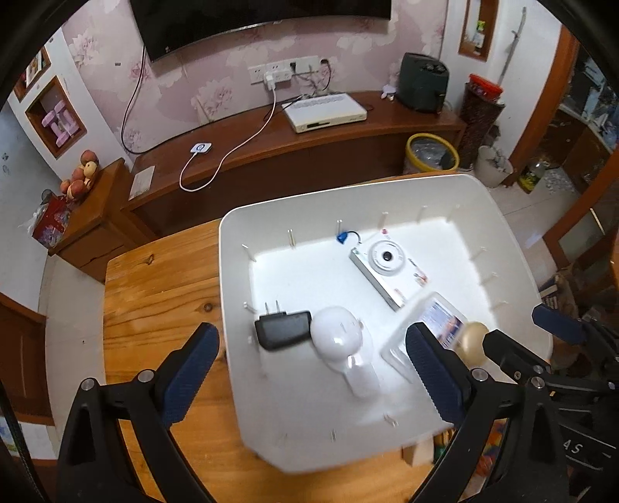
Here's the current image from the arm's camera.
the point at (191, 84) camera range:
29.7 inches
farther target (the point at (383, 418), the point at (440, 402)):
the point at (383, 418)
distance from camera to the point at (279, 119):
36.0 inches
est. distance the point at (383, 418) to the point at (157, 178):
42.5 inches
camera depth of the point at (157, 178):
32.2 inches
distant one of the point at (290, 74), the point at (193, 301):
the point at (290, 74)
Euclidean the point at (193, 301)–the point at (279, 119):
36.4 inches
